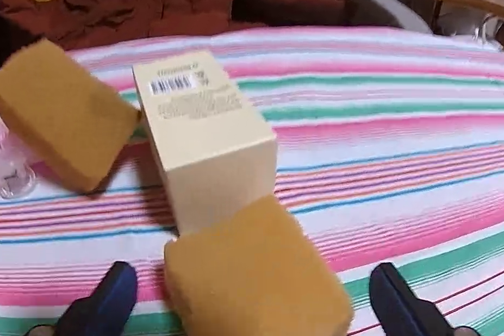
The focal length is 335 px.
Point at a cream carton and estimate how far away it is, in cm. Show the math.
Position in the image: (209, 141)
Endpoints: (154, 152), (263, 117)
Size in the image = √((263 − 154)² + (152 − 117)²) = 114 px
Actual size ≈ 5.1 cm
Depth = focal length × actual size / size in the image = 335 × 5.1 / 114 = 15.0 cm
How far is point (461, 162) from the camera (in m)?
0.211
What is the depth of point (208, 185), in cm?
14.1
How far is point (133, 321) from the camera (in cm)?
13.0
